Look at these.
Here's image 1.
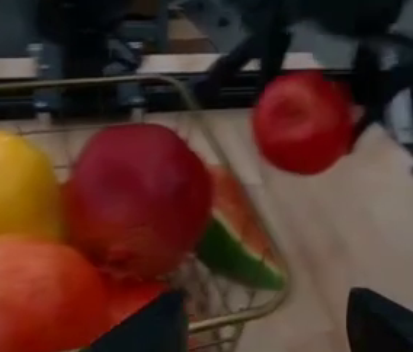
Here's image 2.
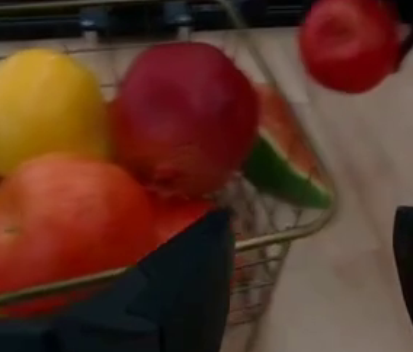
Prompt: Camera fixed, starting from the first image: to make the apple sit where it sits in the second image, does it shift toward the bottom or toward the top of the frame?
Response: toward the top

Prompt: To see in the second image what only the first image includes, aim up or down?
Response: up

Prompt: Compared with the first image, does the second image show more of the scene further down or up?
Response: down

